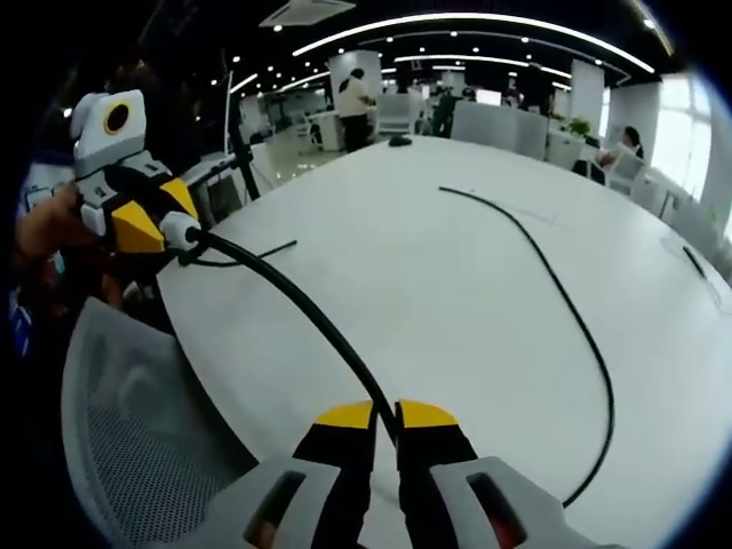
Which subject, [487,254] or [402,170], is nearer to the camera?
[487,254]

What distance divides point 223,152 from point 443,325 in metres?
0.638

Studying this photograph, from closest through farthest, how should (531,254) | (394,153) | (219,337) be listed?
(219,337), (531,254), (394,153)

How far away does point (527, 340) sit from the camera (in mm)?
226

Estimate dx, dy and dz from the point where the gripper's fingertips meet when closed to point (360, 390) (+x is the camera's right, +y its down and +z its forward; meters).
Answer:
(-0.019, 0.037, 0.086)

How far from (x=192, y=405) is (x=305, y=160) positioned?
14.254ft

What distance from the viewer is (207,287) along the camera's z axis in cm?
34.1

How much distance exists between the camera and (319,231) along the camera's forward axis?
0.419 m

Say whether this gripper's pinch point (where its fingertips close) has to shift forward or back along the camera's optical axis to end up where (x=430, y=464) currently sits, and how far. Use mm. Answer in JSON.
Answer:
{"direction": "back", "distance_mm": 70}

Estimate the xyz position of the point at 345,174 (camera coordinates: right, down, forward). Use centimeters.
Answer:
(-8.8, -31.8, 64.3)

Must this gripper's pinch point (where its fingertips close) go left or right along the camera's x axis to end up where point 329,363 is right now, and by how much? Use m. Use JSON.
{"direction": "left", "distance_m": 0.051}

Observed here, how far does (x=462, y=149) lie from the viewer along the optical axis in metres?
0.811

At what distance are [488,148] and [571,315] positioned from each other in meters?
0.918

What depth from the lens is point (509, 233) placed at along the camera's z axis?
0.371 meters

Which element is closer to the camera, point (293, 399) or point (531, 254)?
point (293, 399)

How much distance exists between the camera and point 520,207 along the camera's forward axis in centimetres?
44.0

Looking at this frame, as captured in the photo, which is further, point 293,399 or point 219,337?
point 219,337

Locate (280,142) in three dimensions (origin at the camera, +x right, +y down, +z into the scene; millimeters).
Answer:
(-2126, -3164, 4407)

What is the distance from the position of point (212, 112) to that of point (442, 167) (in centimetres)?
71.4

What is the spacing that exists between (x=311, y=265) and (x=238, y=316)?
0.130 metres

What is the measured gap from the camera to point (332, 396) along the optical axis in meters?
0.208

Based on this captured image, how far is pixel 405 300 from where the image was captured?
28.6 cm

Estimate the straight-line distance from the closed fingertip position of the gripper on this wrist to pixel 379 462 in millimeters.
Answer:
91

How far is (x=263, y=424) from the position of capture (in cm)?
18.6

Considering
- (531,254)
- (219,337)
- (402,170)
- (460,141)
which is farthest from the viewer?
(460,141)

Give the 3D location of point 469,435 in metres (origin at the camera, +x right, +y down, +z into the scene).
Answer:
(0.080, 0.129, 0.168)

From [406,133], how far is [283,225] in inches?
113.11
